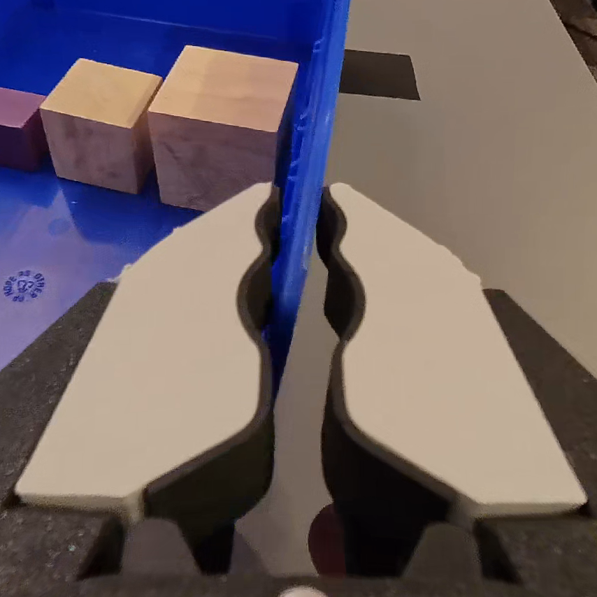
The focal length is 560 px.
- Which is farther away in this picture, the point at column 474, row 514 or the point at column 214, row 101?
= point at column 214, row 101
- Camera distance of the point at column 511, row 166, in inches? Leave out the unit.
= 11.4
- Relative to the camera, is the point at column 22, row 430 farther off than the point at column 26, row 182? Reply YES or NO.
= NO
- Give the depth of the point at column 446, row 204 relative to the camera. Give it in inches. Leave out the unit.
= 10.6
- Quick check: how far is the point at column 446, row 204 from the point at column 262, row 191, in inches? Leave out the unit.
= 6.8
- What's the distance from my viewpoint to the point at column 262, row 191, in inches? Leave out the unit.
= 4.6
